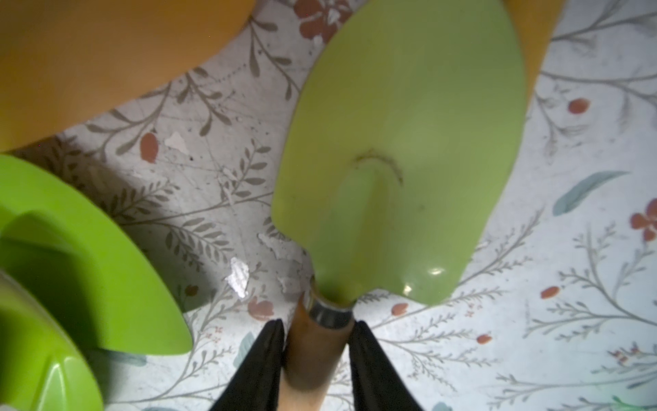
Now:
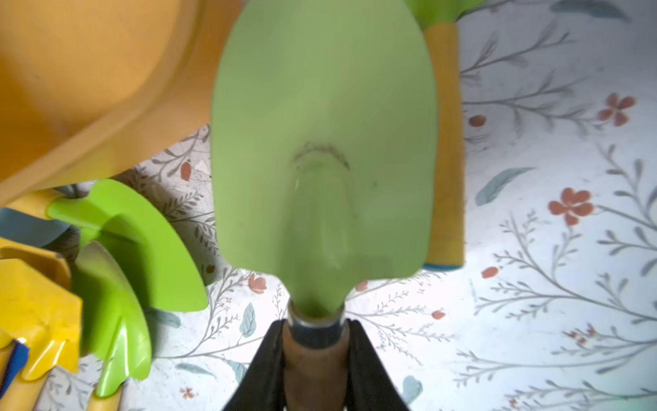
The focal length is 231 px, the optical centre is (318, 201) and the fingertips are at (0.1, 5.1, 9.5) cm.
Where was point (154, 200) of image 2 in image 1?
[95, 190]
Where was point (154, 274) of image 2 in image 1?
[101, 301]
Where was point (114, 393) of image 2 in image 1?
out of view
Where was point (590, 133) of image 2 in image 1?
out of view
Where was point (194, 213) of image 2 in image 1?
[165, 212]
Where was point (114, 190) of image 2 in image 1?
[21, 174]
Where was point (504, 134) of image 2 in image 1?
[605, 127]
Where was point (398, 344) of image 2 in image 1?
[433, 371]
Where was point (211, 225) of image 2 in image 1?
[193, 231]
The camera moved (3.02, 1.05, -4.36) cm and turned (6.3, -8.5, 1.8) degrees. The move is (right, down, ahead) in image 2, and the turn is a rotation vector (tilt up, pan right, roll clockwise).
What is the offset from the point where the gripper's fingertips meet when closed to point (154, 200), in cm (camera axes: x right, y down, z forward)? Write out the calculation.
In image 1: (95, 190)
Lens distortion: small
With the camera's turn undone = (95, 190) rotated by (-6.3, 8.5, -1.8) degrees = (153, 221)
Parallax in y = 221 - 200 = 21 px
Pixels from centre = 221 - 201 = 20 px
Depth = (focal length · move down - pixels from centre · move ahead) / parallax = (231 · 1.05 - 20 · (-4.36)) / 21 = (242.55 - (-87.2)) / 21 = 329.75 / 21 = 15.7 cm
Right of the camera = (x - centre x) · depth / focal length = (154 - 318) · 15.7 / 231 = -11.1 cm
Down from the camera = (y - centre y) · depth / focal length = (200 - 201) · 15.7 / 231 = -0.1 cm
Offset = (right, down, depth) - fingertips = (-11.1, -0.1, 15.7) - (0.1, 5.1, 9.5) = (-11.2, -5.2, 6.2) cm
Would closing now pinch that exact spot? no
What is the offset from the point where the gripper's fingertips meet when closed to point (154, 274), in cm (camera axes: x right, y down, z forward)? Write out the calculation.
In image 1: (101, 301)
Lens distortion: small
With the camera's turn undone = (101, 301) rotated by (-6.3, 8.5, -1.8) degrees = (152, 325)
Parallax in y = 325 - 274 = 51 px
Pixels from centre = 325 - 201 = 124 px
Depth = (focal length · move down - pixels from centre · move ahead) / parallax = (231 · 1.05 - 124 · (-4.36)) / 51 = (242.55 - (-540.64)) / 51 = 783.19 / 51 = 15.4 cm
Right of the camera ≈ -10.9 cm
Down from the camera ≈ 4.6 cm
Offset = (right, down, depth) - fingertips = (-10.9, 4.6, 15.4) - (0.1, 5.1, 9.5) = (-11.0, -0.5, 5.9) cm
Would closing now pinch that exact spot? no
